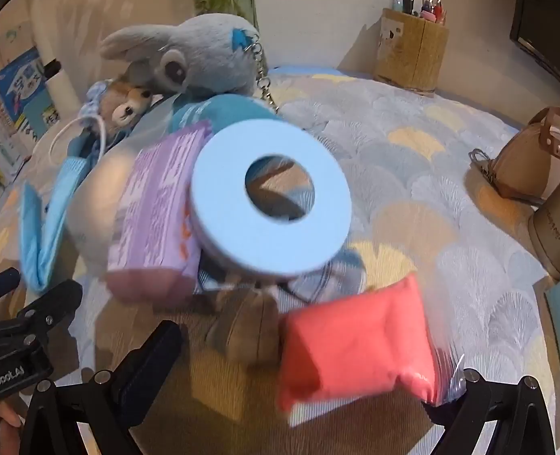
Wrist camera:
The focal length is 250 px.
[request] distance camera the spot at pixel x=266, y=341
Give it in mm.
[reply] around 84 mm
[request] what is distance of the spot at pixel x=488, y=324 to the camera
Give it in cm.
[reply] around 8.8 cm
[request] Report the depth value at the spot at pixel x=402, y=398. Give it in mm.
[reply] around 73 mm
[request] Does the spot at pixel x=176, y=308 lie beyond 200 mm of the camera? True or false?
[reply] false
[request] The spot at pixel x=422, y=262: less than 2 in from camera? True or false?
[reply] false
